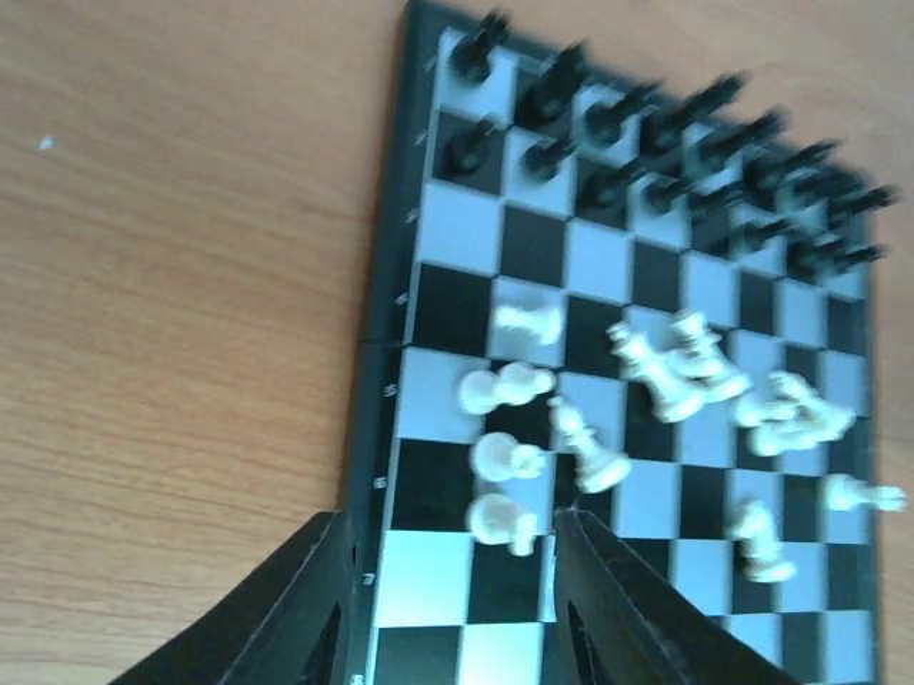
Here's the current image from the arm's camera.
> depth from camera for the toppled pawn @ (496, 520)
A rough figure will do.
approx. 20 cm
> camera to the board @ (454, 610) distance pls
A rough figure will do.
approx. 20 cm
